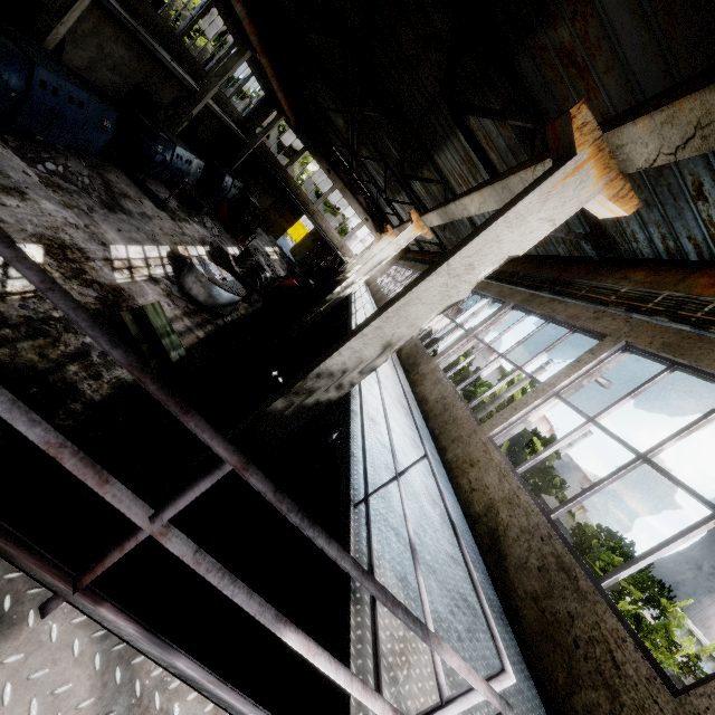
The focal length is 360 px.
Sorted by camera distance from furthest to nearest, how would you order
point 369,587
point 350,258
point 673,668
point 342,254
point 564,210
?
point 342,254 → point 350,258 → point 673,668 → point 564,210 → point 369,587

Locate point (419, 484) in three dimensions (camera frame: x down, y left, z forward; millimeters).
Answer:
(1542, -754, 4348)

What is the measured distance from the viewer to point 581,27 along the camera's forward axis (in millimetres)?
5035

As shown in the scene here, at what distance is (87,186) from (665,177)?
567 inches

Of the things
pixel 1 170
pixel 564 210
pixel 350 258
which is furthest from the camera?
pixel 350 258

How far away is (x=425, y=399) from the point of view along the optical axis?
872cm

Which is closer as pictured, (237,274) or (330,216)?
(237,274)

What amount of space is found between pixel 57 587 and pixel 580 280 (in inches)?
365

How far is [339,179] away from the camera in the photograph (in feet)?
108

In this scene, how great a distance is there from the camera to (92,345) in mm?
7168

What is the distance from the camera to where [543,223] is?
380 cm

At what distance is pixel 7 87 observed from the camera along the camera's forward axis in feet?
29.7

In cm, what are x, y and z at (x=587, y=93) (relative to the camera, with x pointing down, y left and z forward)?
(-419, -364, 568)

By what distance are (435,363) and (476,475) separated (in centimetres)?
480

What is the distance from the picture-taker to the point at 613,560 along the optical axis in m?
16.8

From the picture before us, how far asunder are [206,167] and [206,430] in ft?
91.5

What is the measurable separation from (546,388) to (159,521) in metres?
6.38

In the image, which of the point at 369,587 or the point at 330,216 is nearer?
the point at 369,587

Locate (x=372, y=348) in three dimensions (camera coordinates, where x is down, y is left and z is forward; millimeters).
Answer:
(-111, -176, 4164)

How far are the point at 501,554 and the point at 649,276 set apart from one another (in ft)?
18.7

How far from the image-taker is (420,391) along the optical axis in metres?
9.22

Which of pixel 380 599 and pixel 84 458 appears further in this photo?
pixel 380 599

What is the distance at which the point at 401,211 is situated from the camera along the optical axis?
2580 cm
